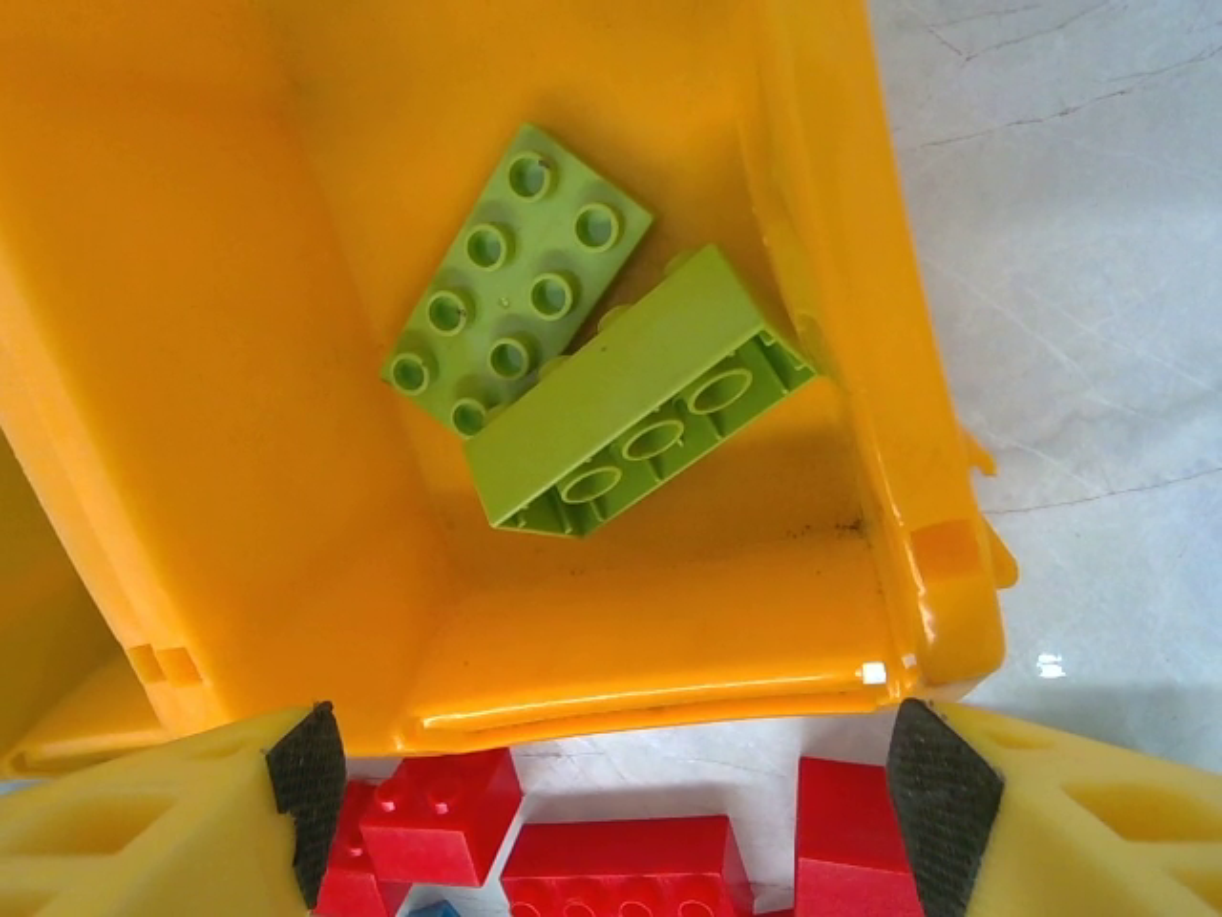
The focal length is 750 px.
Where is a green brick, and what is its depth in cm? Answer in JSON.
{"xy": [690, 363], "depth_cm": 12.3}
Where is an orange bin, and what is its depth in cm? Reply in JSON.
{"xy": [239, 182], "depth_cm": 14.1}
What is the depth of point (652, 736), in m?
0.201
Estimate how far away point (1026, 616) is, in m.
0.164
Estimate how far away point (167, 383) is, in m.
0.118
